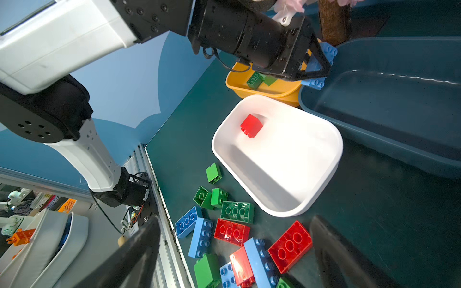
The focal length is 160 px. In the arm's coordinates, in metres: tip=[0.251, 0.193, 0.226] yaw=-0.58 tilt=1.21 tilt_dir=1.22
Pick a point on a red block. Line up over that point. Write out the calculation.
Red block: at (293, 244)
Going straight down, the gripper lands at: (303, 249)
Error right in the image ≈ -0.012 m
Error up in the image ≈ 0.006 m
Image right, in the arm's axes = (cos(yaw), sin(yaw)) = (cos(-0.58), sin(-0.58)) = (0.836, -0.548)
Image up, in the arm's axes = (-sin(yaw), cos(yaw)) = (0.548, 0.836)
Move = error right × image right + error up × image up = -0.012 × (0.836, -0.548) + 0.006 × (0.548, 0.836) = (-0.007, 0.012) m
Target = tip + move = (0.251, 0.193) + (-0.007, 0.012) = (0.244, 0.205) m
Distance to move = √((-0.007)² + 0.012²) = 0.014 m
Lined up before moving (within 0.02 m)? 0.014 < 0.02, so yes
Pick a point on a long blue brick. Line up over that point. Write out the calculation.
Long blue brick: at (204, 224)
Going straight down, the gripper lands at: (303, 249)
Error right in the image ≈ -0.181 m
Error up in the image ≈ 0.049 m
Image right, in the arm's axes = (cos(yaw), sin(yaw)) = (cos(-0.58), sin(-0.58)) = (0.836, -0.548)
Image up, in the arm's axes = (-sin(yaw), cos(yaw)) = (0.548, 0.836)
Move = error right × image right + error up × image up = -0.181 × (0.836, -0.548) + 0.049 × (0.548, 0.836) = (-0.124, 0.140) m
Target = tip + move = (0.251, 0.193) + (-0.124, 0.140) = (0.127, 0.333) m
Distance to move = √((-0.124)² + 0.140²) = 0.187 m
Lined up before moving (within 0.02 m)? 0.187 ≥ 0.02, so no
